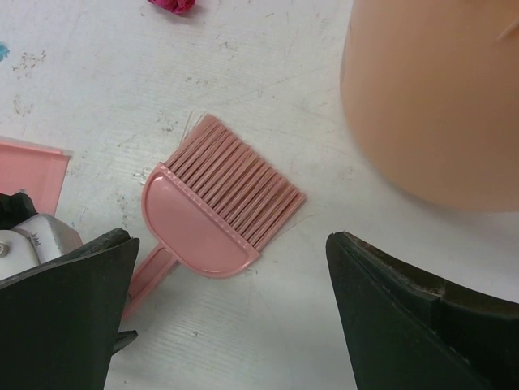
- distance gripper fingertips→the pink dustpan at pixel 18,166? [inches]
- 11.3 in.
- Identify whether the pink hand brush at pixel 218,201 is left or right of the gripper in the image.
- Left.
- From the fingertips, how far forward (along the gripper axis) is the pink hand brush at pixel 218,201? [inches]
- 4.6 in.
